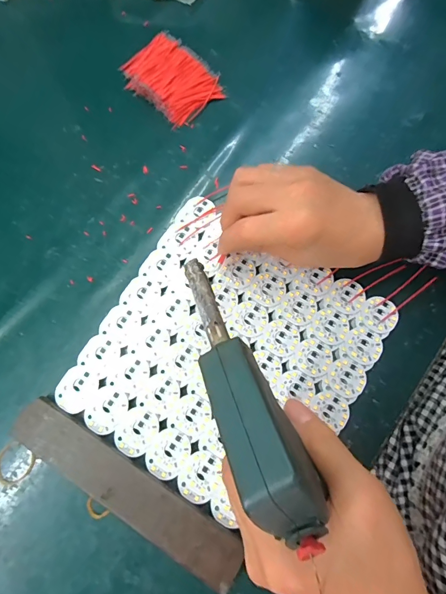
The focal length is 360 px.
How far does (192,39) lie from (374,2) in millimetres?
207

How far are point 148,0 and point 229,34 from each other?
10.0 cm

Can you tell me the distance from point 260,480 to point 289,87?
38.0 centimetres

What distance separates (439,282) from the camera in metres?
0.33

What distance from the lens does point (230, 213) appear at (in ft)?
0.90

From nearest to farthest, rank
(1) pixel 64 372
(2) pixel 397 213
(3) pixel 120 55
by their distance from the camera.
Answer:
(2) pixel 397 213, (1) pixel 64 372, (3) pixel 120 55

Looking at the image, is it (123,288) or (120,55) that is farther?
(120,55)

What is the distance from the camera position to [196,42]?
38.7 cm

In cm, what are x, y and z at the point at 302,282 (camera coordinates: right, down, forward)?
(7.0, -1.3, 32.4)

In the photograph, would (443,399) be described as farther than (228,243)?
Yes

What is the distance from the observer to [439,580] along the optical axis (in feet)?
0.82

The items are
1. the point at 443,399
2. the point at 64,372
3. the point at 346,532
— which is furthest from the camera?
the point at 443,399

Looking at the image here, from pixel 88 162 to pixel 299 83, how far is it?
0.787ft

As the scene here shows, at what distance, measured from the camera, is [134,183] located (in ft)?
1.16

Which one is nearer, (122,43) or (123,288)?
(123,288)

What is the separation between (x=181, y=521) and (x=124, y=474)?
0.178ft

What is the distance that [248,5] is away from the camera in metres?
0.40

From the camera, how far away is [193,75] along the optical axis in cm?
36.5

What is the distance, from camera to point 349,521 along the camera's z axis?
18.6cm

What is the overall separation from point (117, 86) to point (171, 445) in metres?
0.36

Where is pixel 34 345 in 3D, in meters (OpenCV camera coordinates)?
(-0.168, 0.042, 0.322)

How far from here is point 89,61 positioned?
1.253ft

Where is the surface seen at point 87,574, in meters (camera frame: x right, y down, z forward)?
(-0.104, 0.211, 0.290)
